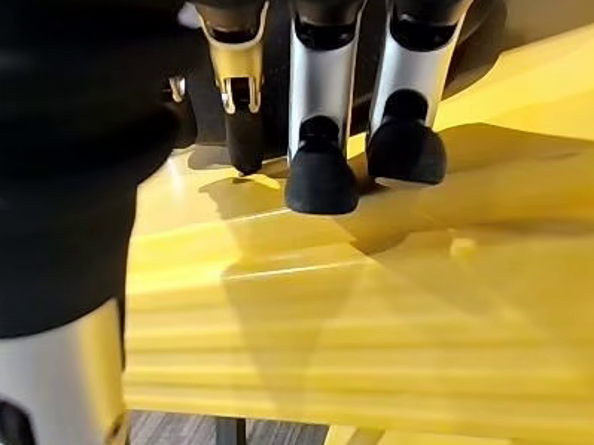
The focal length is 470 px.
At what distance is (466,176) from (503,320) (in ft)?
0.129

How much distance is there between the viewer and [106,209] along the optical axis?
0.062 m

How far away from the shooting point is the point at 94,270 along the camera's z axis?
0.067 meters

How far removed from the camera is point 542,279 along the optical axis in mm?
117

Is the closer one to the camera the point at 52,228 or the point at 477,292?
the point at 52,228

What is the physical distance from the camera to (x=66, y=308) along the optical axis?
6.7 centimetres

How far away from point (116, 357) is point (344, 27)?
0.095m

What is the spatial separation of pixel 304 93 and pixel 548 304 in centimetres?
8.5

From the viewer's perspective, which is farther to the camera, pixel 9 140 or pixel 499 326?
pixel 499 326

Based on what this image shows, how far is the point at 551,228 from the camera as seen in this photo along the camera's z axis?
11.4 cm

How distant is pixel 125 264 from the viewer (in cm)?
7.3

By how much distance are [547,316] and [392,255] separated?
41mm

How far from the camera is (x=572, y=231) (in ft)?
0.363

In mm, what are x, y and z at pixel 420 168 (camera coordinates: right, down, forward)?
(31, -14, 119)

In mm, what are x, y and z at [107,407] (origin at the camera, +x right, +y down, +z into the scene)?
(-33, 32, 82)

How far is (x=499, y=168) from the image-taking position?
0.405 feet

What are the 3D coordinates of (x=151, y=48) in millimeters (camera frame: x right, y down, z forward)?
(-18, -21, 56)

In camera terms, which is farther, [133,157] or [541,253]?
[541,253]

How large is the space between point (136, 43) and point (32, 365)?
1.94 inches

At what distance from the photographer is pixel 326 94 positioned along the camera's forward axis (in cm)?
13.2
